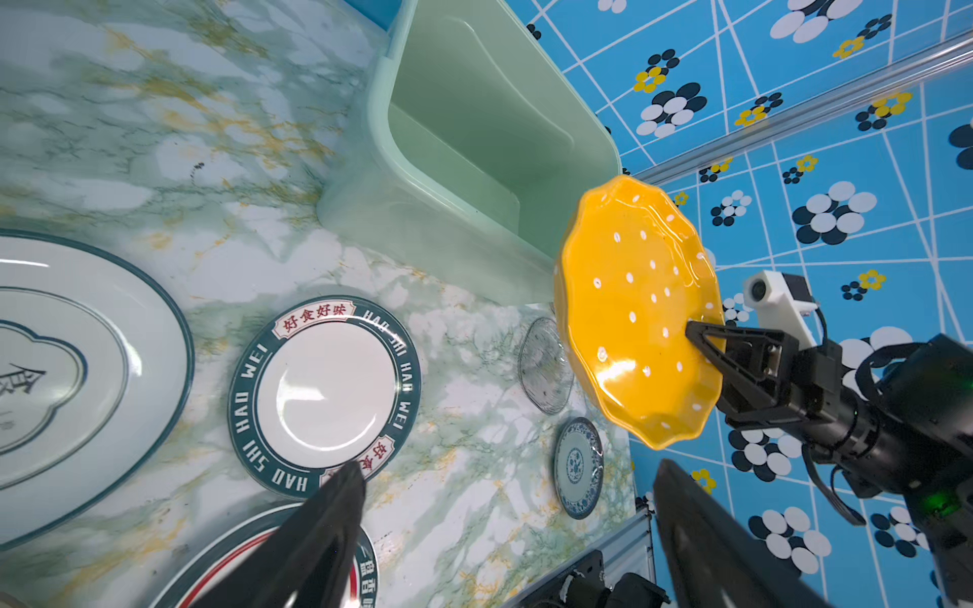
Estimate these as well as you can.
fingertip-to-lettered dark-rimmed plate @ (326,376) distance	32.0 cm.
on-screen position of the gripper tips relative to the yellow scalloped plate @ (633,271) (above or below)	Below.
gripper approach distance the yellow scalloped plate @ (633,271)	20.4 cm.
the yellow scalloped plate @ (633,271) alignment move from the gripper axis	Right 11.2 cm / down 3.3 cm.
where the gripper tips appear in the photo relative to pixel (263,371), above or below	Below.
